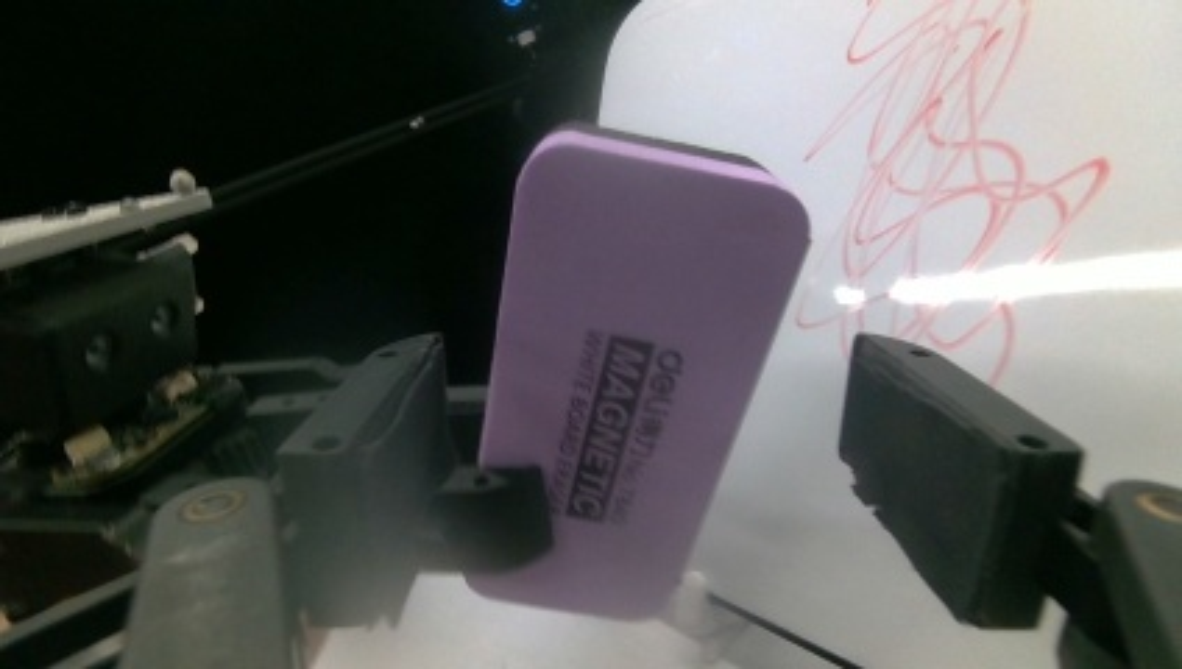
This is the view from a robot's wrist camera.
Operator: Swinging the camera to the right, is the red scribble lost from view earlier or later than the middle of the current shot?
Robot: later
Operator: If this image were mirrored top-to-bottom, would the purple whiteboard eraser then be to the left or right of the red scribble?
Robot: left
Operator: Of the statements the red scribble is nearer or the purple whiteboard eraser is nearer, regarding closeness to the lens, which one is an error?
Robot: the red scribble is nearer
